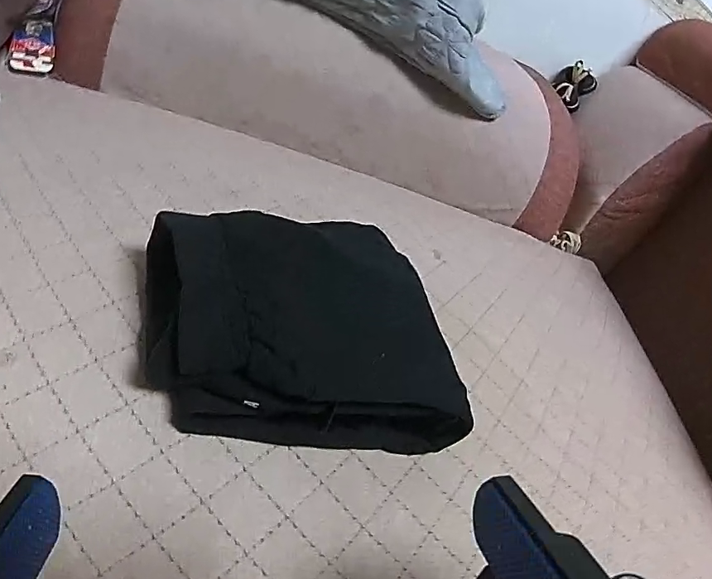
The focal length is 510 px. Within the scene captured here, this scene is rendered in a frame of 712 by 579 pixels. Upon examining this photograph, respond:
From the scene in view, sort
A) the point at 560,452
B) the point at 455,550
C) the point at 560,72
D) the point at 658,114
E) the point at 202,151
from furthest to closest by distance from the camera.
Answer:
the point at 560,72, the point at 658,114, the point at 202,151, the point at 560,452, the point at 455,550

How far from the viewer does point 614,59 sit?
0.895 m

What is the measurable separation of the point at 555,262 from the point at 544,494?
459 mm

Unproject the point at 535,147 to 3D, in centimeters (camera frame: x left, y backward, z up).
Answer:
(-27.8, -72.2, 21.5)

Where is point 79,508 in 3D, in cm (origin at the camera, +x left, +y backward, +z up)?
(13.0, -20.1, -10.5)

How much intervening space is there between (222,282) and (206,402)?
0.229 ft

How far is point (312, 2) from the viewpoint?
0.592m

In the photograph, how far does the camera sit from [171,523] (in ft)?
0.722

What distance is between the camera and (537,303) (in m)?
0.592

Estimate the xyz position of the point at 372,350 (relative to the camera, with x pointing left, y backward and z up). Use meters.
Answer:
(-0.010, -0.299, -0.036)

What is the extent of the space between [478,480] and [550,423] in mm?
126

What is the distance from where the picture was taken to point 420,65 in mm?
626

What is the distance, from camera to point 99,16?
526 mm

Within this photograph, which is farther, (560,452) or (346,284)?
(560,452)

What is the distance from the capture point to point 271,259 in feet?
1.037

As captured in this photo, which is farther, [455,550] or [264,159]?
[264,159]

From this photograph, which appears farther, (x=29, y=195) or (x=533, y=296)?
(x=533, y=296)

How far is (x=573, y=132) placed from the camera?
780 mm

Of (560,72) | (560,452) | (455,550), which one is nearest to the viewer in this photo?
(455,550)

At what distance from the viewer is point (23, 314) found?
0.266 meters

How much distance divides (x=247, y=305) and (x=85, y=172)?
0.244 m

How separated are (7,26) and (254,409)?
0.571 metres

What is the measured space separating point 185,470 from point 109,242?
0.194 m
